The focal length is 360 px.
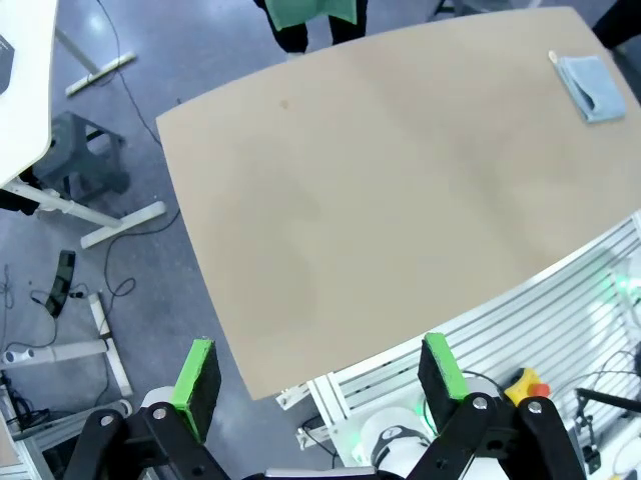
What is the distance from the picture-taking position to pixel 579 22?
714 millimetres

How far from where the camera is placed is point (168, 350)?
148.9 centimetres

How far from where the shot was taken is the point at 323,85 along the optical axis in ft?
2.237

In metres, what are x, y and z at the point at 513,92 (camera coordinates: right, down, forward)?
(0.428, -0.340, 0.673)

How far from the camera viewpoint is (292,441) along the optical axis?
1.440m

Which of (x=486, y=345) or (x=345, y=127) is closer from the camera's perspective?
(x=345, y=127)

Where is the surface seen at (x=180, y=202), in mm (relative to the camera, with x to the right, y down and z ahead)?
(-263, -84, 653)

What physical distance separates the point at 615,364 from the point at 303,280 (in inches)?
34.41

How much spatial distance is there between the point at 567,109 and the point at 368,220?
565mm

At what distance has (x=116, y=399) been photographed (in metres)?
1.442

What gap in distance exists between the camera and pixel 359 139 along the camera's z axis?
662 mm

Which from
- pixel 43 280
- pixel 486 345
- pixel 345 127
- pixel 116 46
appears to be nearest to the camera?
pixel 345 127

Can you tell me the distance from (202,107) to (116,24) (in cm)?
190.1

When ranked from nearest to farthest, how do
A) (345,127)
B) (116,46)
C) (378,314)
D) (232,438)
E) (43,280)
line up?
1. (378,314)
2. (345,127)
3. (232,438)
4. (43,280)
5. (116,46)

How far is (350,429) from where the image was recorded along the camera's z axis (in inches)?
27.83

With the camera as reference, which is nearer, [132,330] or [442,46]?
[442,46]

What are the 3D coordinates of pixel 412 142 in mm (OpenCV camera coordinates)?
(177, -198, 659)

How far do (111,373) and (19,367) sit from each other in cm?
72.8

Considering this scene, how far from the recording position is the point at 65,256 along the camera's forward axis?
5.038ft

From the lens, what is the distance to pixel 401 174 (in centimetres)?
65.0

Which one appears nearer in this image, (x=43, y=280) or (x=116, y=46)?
(x=43, y=280)

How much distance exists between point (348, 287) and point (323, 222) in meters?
0.122

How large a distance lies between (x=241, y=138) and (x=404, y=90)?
13.31 inches
